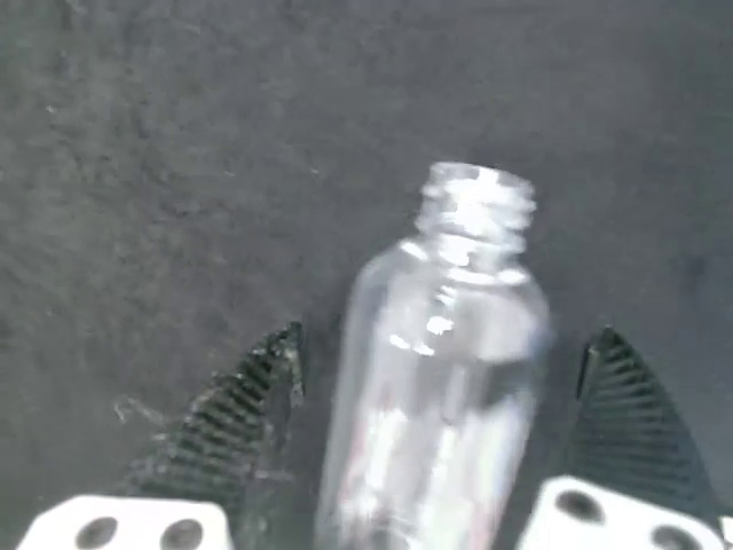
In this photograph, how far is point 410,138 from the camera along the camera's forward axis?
0.114 metres

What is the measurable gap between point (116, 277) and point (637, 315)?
13.3cm

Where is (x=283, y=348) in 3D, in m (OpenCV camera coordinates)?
(-0.017, 0.018, 0.116)

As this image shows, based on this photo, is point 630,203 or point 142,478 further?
point 630,203

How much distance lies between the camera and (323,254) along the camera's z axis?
0.122m

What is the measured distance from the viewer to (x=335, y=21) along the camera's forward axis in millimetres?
103

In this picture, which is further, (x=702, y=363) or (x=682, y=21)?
(x=702, y=363)

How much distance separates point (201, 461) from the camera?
90 mm

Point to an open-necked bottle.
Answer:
(430, 391)

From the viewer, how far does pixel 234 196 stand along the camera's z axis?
4.52 inches

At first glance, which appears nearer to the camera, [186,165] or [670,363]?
[186,165]

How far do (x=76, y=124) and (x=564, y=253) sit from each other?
0.376ft

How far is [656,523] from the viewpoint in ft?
0.241

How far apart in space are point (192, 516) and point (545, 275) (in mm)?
98

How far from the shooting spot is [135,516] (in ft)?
0.250

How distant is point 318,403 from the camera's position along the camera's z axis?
0.436 feet

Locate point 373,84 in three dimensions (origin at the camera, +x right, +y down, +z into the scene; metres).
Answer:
(0.003, -0.039, 0.109)

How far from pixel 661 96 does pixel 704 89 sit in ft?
0.035
